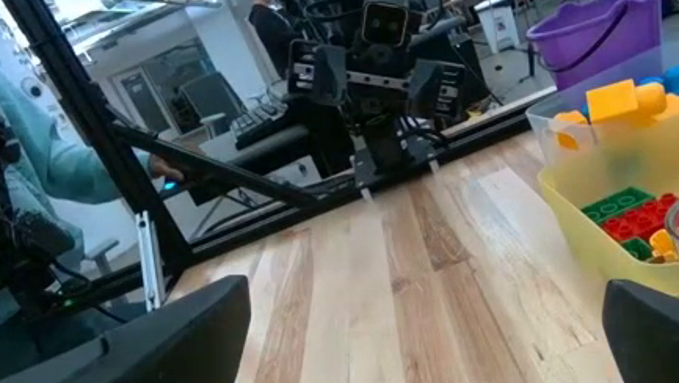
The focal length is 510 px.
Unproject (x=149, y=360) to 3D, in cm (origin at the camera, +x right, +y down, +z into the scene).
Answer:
(-2.6, 2.3, 7.1)

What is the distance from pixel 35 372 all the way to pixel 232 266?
0.680 m

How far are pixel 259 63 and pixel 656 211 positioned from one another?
14.867ft

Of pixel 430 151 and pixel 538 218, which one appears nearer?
pixel 538 218

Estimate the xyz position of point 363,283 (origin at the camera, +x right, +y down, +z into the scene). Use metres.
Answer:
(0.025, 0.094, 0.519)

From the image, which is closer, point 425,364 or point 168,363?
point 168,363

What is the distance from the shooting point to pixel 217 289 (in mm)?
98

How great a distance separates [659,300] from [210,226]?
85.3cm

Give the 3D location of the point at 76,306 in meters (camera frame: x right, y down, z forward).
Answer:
(-0.412, 0.182, 0.831)

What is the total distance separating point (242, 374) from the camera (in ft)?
1.514

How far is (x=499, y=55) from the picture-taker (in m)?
4.968

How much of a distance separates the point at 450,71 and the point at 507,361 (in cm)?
31.2

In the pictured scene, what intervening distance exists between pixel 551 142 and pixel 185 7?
14.856 feet

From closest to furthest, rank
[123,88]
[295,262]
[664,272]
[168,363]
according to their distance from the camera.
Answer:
[168,363]
[664,272]
[295,262]
[123,88]

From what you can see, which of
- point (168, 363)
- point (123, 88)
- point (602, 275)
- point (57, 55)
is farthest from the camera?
point (123, 88)

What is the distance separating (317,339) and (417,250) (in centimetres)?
14.5

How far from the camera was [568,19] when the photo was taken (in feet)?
2.249

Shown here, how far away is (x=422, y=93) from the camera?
51.9 cm

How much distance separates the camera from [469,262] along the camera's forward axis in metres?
0.468

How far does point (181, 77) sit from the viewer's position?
462.0 cm

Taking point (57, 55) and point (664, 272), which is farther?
point (57, 55)

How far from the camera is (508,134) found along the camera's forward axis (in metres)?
0.736

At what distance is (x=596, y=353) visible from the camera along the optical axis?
302 mm
